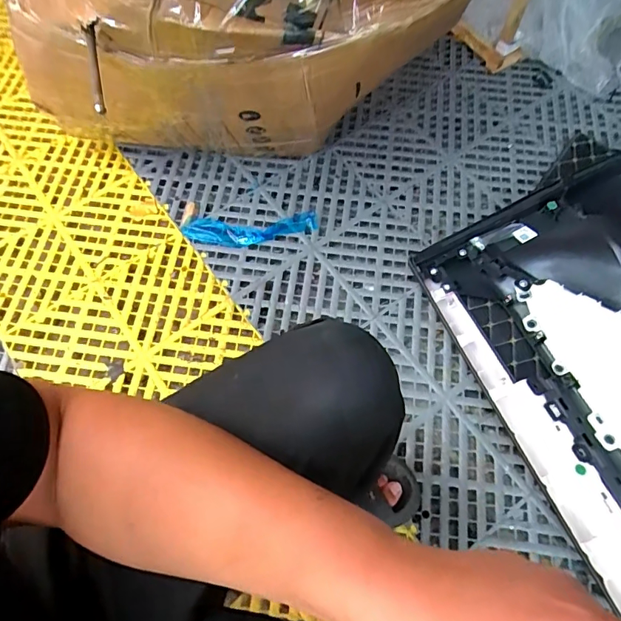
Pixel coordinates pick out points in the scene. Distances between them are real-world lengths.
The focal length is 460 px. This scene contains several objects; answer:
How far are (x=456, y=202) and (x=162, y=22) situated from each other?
2.289ft

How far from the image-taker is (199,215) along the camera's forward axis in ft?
3.35

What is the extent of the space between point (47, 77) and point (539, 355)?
3.389 ft

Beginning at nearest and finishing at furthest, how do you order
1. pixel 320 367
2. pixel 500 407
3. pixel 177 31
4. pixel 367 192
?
1. pixel 320 367
2. pixel 177 31
3. pixel 500 407
4. pixel 367 192

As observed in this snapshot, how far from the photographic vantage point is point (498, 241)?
931 millimetres

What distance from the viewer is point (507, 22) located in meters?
1.14

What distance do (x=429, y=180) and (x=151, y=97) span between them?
2.029 ft

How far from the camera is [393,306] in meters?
0.93

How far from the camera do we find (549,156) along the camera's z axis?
1110 millimetres

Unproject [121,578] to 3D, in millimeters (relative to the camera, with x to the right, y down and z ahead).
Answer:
(-138, 195, 337)

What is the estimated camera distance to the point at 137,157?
1.12 m

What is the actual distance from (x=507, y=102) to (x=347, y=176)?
1.591ft

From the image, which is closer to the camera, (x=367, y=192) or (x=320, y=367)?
(x=320, y=367)

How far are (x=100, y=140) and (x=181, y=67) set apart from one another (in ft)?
1.54

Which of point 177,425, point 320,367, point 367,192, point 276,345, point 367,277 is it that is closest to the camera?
point 177,425

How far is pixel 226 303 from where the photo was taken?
92.4cm

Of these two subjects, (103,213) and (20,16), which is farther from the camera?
(103,213)

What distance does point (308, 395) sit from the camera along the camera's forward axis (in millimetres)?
314

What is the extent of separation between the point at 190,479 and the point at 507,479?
68.6 centimetres

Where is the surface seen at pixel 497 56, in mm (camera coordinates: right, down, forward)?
(482, -656, 1196)

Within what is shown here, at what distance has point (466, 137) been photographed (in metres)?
1.15

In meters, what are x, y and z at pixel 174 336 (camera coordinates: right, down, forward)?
(-0.263, 0.049, 0.897)

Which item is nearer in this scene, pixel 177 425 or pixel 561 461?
pixel 177 425
